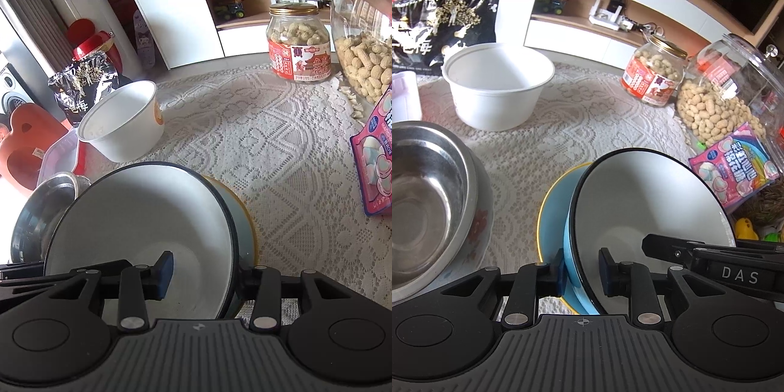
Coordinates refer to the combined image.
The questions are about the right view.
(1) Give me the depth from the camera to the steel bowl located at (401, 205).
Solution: approximately 18cm
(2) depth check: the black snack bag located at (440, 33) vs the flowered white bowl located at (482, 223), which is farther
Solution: the black snack bag
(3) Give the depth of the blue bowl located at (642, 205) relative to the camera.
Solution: approximately 19cm
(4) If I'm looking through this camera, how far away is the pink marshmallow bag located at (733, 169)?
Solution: approximately 32cm
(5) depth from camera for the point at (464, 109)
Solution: approximately 23cm
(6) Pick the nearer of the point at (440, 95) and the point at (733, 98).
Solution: the point at (440, 95)
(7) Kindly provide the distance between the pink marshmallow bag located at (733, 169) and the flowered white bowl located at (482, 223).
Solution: approximately 36cm
